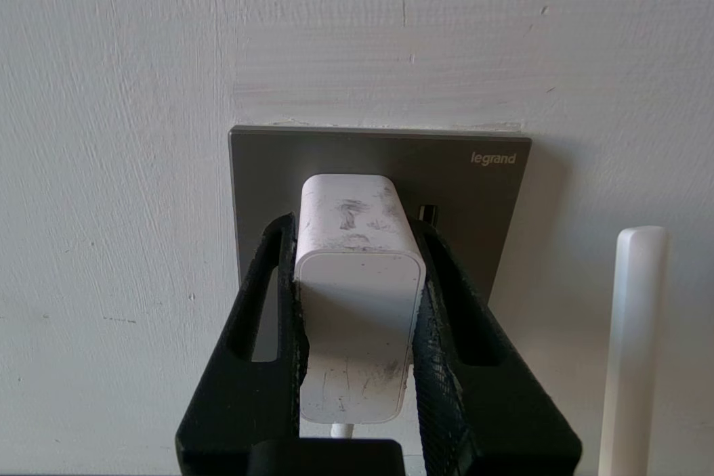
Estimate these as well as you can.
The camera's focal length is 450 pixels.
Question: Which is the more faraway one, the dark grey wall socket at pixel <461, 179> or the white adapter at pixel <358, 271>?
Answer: The dark grey wall socket

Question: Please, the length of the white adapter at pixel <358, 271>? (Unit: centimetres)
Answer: 6.9 centimeters

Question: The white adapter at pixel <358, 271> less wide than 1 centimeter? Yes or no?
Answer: No

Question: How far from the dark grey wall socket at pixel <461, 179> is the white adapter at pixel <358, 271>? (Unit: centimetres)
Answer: 5.8 centimeters

